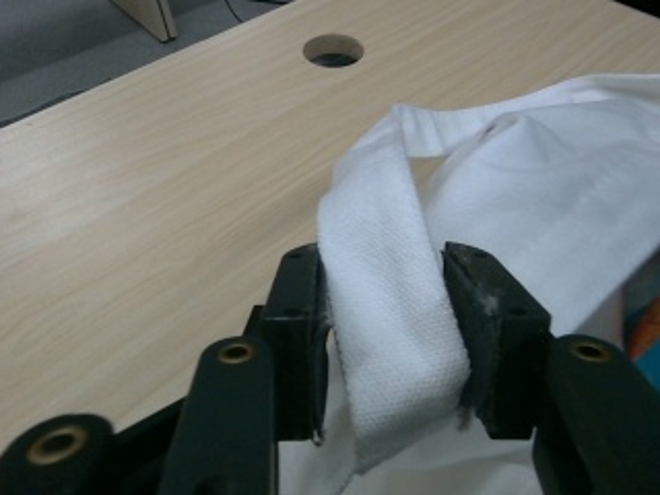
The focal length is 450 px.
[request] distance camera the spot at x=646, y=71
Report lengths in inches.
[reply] 13.7in
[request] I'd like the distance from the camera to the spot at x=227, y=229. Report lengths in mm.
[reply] 260mm
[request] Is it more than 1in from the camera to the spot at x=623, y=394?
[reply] yep
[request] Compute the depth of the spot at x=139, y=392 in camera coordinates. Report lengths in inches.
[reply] 8.1in
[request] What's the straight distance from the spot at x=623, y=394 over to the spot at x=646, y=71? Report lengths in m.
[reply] 0.395m
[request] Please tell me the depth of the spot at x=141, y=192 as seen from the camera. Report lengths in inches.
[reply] 10.9in
